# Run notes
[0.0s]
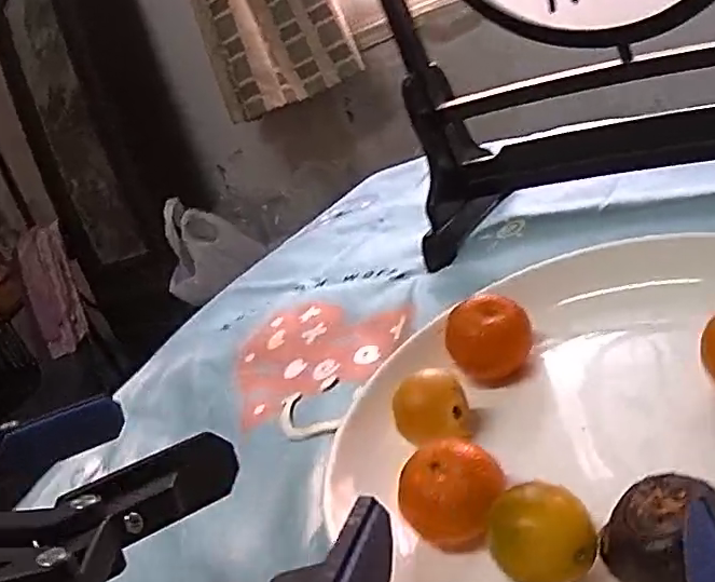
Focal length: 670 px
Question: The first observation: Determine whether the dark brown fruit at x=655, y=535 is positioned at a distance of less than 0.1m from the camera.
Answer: No.

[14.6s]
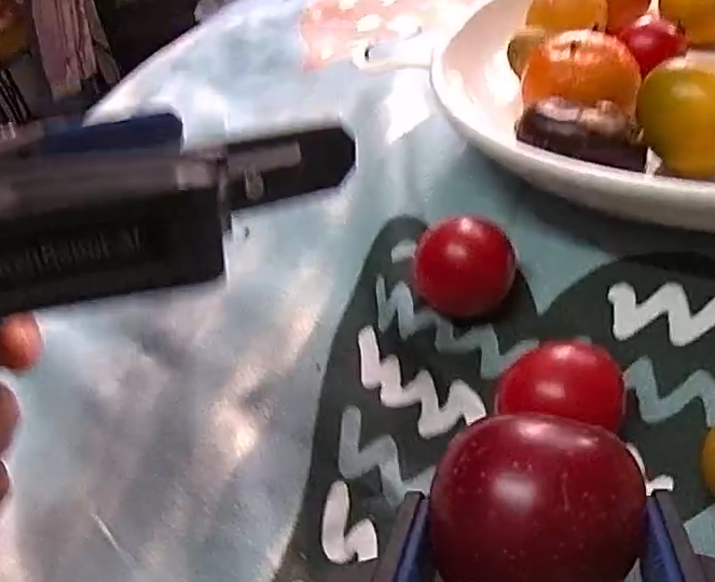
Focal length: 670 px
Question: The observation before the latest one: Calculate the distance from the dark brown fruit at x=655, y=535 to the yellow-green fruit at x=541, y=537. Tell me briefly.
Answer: Around 0.04m.

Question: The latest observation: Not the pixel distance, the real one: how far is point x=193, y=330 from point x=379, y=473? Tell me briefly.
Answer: The distance is about 0.11m.

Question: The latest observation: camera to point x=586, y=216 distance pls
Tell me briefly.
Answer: 0.21m or so.

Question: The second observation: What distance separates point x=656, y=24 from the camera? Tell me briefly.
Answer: That's 0.24m.

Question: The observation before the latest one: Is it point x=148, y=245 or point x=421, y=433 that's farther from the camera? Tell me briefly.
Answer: Point x=148, y=245 sits farther back.

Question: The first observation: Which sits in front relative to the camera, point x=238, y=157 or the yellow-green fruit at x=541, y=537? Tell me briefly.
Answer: The yellow-green fruit at x=541, y=537 is closer.

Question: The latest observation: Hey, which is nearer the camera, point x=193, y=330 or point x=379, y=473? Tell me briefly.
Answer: Closer: point x=379, y=473

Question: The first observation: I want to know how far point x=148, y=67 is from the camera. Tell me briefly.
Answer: About 1.63m.

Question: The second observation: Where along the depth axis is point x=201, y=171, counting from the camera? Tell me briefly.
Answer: Roughly 0.11m from the viewpoint.

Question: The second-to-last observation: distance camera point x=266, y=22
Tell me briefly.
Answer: Approximately 1.23m.

